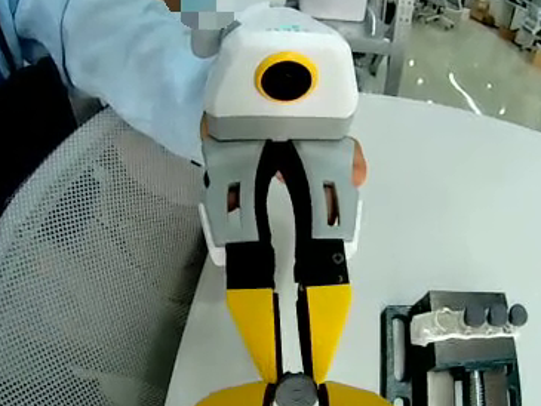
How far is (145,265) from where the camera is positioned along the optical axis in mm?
278

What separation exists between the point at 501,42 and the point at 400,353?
490.1 centimetres

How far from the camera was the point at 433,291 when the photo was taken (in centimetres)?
21.5

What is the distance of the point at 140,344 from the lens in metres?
0.252

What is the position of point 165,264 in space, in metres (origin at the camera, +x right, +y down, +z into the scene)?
(-0.105, 0.059, 0.293)

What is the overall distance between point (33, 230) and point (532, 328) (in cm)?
46.7

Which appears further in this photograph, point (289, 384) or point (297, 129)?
point (297, 129)

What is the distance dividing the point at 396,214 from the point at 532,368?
0.228m

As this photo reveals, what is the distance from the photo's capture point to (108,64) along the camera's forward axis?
0.224m

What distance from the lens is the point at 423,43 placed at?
2.851m

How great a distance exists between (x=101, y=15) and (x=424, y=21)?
4.467 metres

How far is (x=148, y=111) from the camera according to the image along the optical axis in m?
0.238

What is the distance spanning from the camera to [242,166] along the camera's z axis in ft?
0.523

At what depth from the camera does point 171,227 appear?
0.304m

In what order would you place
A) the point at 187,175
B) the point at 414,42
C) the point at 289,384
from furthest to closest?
1. the point at 414,42
2. the point at 187,175
3. the point at 289,384

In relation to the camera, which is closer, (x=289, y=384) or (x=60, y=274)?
(x=289, y=384)

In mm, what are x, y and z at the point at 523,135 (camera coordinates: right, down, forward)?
(472, -141, 439)

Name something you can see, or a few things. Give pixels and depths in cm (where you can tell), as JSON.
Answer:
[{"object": "mesh chair", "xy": [57, 341]}, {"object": "small grey rubber stopper", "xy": [292, 394], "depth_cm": 11.2}]
